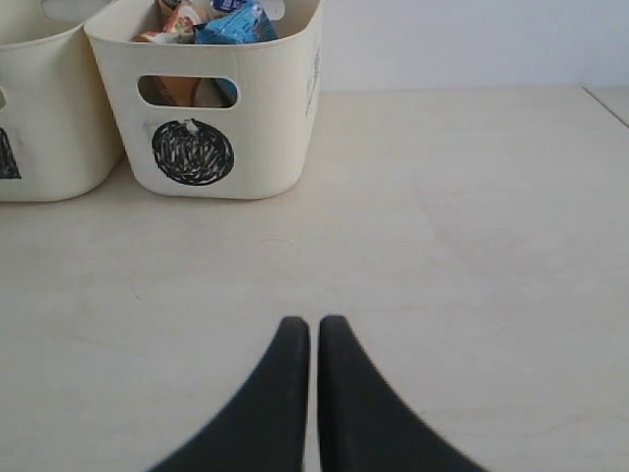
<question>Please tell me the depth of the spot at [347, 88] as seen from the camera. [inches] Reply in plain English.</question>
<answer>The range from the camera to the spot at [347, 88] is 26.2 inches.</answer>
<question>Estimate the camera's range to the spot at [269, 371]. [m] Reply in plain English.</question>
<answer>The spot at [269, 371] is at a depth of 0.091 metres.</answer>
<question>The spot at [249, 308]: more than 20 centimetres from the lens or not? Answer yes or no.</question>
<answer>Yes.</answer>
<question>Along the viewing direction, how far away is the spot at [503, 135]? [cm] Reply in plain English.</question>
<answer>Measured from the camera, the spot at [503, 135] is 56.9 centimetres away.</answer>
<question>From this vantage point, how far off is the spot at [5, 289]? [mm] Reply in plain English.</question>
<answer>The z-distance from the camera to the spot at [5, 289] is 396 millimetres.</answer>
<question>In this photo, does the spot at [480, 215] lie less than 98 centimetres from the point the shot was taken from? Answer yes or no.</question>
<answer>Yes.</answer>
